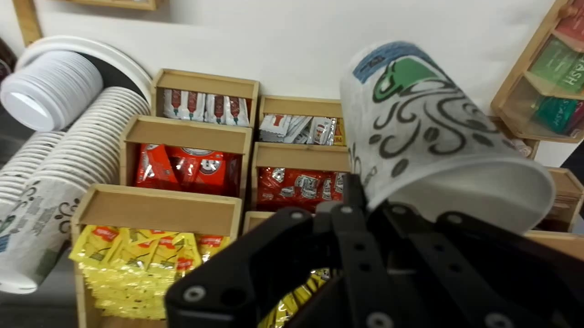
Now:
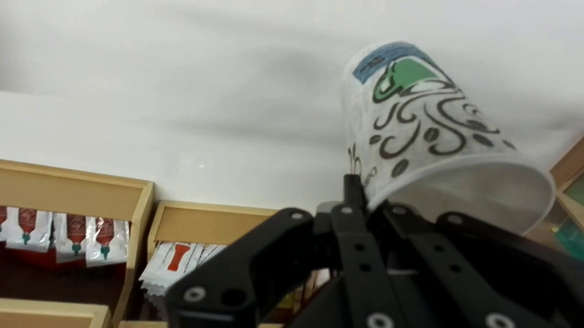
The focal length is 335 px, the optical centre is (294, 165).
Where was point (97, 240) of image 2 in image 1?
[231, 113]
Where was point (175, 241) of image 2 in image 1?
[275, 114]
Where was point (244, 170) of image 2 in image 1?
[314, 68]
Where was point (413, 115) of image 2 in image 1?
moved
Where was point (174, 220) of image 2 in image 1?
[272, 104]
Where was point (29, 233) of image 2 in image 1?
[193, 112]
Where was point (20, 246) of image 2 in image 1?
[188, 120]
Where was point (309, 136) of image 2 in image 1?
[354, 40]
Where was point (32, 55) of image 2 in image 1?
out of view
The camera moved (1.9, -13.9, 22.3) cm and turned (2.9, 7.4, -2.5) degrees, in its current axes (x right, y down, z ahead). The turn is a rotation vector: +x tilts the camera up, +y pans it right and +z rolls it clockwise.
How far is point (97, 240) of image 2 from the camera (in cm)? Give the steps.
Match in image 1: (231, 113)
Lens distortion: small
Corrected for the turn = (231, 113) rotated by (-2.9, -7.4, 2.5) degrees = (187, 125)
Disparity in y = 125 - 240 = -115 px
Pixels from centre = 125 - 165 = -40 px
Depth = (focal length · move down - pixels from centre · move ahead) / disparity = (335 · (-13.9) - (-40) · 22.3) / (-115) = (-4656.5 - (-892)) / (-115) = -3764.5 / (-115) = 32.7 cm
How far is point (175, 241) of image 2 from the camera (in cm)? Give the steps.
Match in image 1: (275, 114)
Lens distortion: small
Corrected for the turn = (275, 114) rotated by (-2.9, -7.4, 2.5) degrees = (233, 129)
Disparity in y = 129 - 241 = -112 px
Pixels from centre = 129 - 165 = -36 px
Depth = (focal length · move down - pixels from centre · move ahead) / disparity = (335 · (-13.9) - (-36) · 22.3) / (-112) = (-4656.5 - (-802.8)) / (-112) = -3853.7 / (-112) = 34.4 cm
